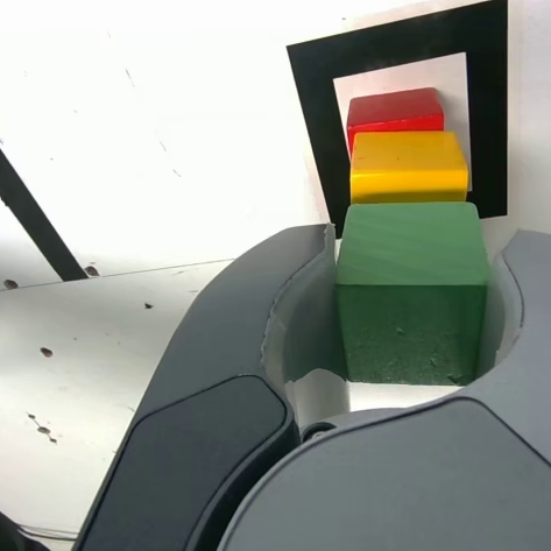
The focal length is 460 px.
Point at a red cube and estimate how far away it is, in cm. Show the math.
Position in the image: (403, 111)
Edge pixels: (347, 127), (440, 103)
Apparent span = sqrt((440 - 347)**2 + (127 - 103)**2) = 96 px
Physical span ~ 4.1 cm
Distance = focal length * physical span / apparent span = 460 * 4.1 / 96 = 19.6 cm
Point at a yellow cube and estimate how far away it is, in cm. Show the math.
Position in the image: (398, 167)
Edge pixels: (351, 167), (466, 167)
Apparent span = 466 - 351 = 115 px
Physical span ~ 4.0 cm
Distance = focal length * physical span / apparent span = 460 * 4.0 / 115 = 16.0 cm
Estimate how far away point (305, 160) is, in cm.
23.9
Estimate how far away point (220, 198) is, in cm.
25.7
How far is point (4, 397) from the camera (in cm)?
39.1
